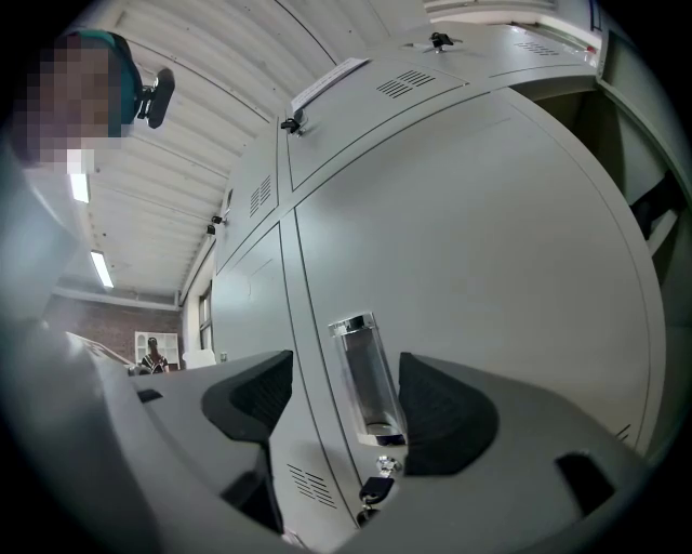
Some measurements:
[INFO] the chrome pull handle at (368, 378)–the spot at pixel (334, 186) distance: 6.9 inches
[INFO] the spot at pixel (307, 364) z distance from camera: 5.3 inches
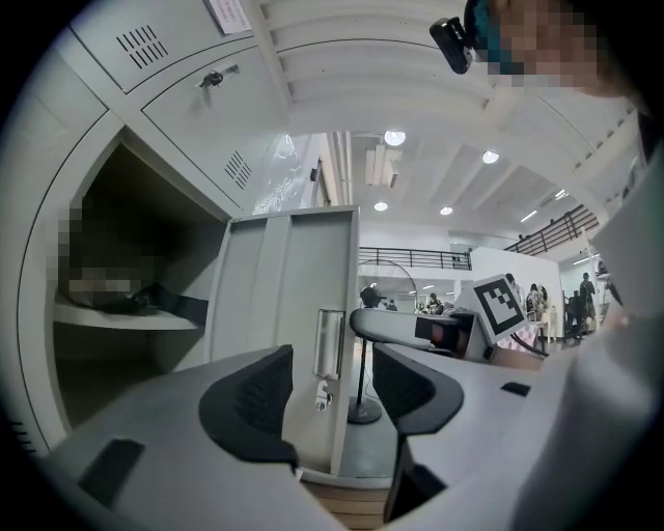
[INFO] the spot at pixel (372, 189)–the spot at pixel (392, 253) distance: 102.9 inches
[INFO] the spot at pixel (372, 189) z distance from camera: 195.1 inches
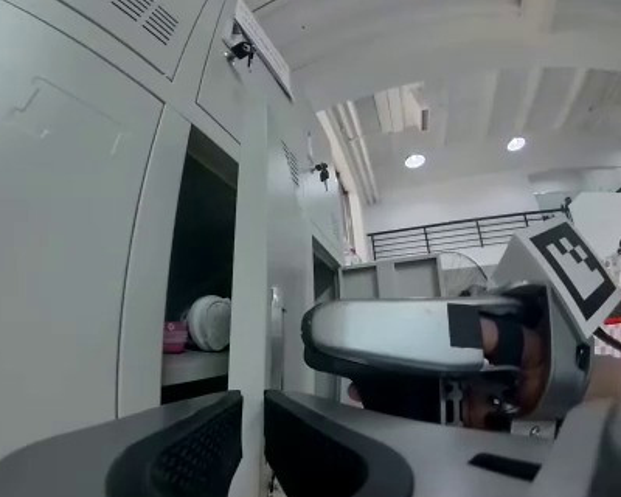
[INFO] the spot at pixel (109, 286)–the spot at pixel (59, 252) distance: 1.2 inches
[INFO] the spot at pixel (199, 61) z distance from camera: 8.1 inches
